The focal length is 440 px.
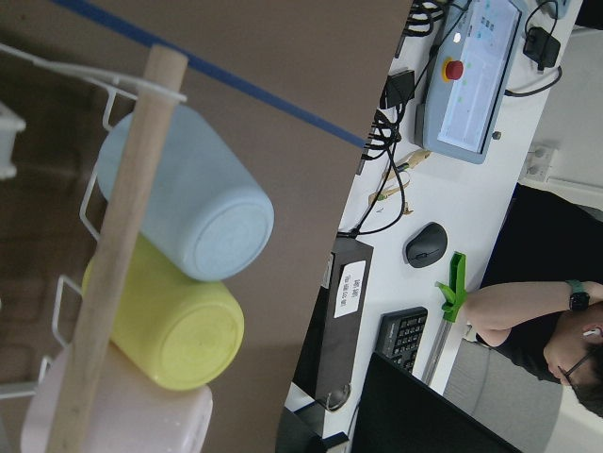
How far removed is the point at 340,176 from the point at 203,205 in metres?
0.305

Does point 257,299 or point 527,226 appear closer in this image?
point 257,299

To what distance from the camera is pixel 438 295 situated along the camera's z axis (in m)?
0.952

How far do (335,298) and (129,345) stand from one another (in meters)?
0.407

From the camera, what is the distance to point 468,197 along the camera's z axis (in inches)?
36.06

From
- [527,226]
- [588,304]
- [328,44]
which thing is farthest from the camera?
[527,226]

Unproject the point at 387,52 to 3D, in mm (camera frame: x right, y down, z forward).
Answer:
(95, -192, 485)

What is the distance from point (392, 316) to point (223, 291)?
648 mm

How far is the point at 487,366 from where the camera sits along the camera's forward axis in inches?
65.21

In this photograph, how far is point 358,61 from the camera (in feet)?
1.514

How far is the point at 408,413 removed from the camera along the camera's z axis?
1.761 ft

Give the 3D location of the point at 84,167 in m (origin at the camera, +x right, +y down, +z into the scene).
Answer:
(-0.156, -0.041, 0.312)

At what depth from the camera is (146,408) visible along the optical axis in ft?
0.742

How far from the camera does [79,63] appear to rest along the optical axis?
0.960ft

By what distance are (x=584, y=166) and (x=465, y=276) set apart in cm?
142.4

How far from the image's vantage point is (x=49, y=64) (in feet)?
0.904

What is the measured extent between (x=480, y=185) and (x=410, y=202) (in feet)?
0.820

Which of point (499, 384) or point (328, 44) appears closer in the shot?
point (328, 44)

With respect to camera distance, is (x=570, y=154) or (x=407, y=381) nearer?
(x=407, y=381)

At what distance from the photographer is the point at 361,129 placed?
494mm

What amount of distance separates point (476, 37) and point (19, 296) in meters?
0.733

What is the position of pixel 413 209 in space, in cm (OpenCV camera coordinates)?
(20.1, -2.9, 79.2)

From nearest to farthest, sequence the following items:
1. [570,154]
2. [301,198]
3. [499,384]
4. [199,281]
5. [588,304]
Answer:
[199,281], [301,198], [588,304], [499,384], [570,154]
